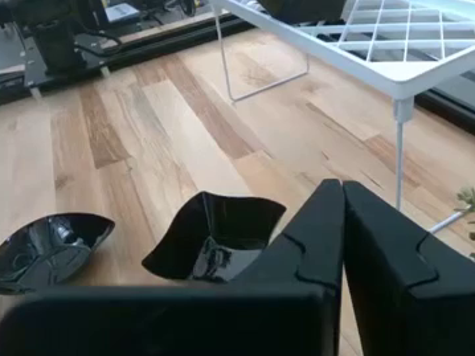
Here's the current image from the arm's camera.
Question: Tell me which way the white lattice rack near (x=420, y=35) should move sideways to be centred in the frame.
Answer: left

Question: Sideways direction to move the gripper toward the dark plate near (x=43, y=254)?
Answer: left

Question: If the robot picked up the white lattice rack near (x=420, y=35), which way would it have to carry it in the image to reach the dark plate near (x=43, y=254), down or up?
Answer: down

